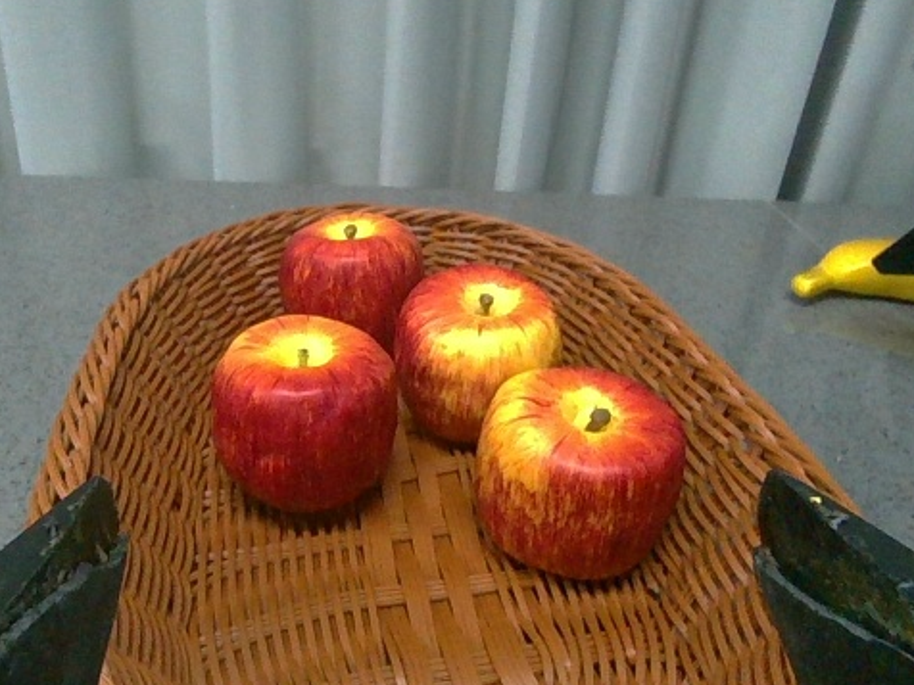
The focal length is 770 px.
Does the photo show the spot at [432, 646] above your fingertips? no
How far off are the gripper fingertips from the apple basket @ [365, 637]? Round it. ~17 centimeters
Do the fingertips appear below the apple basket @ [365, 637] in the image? no
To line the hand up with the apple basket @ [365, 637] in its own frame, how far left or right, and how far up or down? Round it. left 1 centimeter, down 14 centimeters
